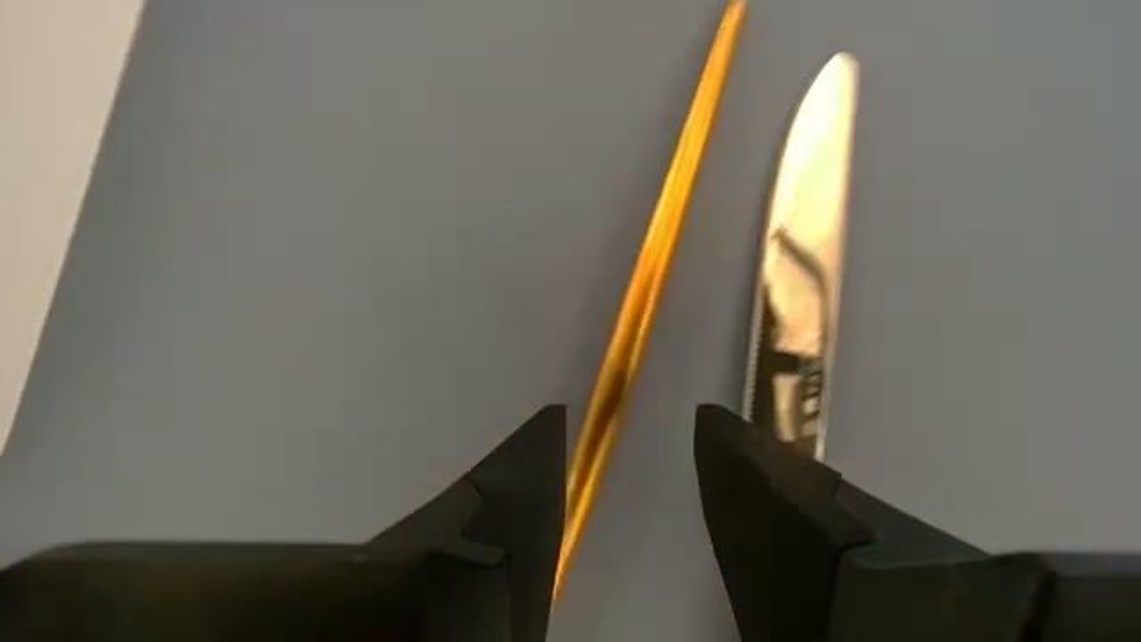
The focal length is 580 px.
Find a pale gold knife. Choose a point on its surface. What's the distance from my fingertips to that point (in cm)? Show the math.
Where the fingertips would meet: pixel (629, 428), depth: about 11.0 cm
Pale gold knife: pixel (803, 268), depth: about 11.9 cm
Ahead = object depth - fingertip depth = 11.9 - 11.0 = 0.9 cm
Right of the fingertips: about 3.7 cm
Down from the fingertips: about -3.1 cm
Straight-line distance = sqrt(ahead^2 + right^2 + down^2) = sqrt(0.9^2 + 3.7^2 + (-3.1)^2) = 4.9 cm
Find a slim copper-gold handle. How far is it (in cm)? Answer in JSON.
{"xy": [651, 268], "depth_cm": 12.1}
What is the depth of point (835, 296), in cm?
12.0
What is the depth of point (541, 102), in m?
0.119
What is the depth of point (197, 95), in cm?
12.1
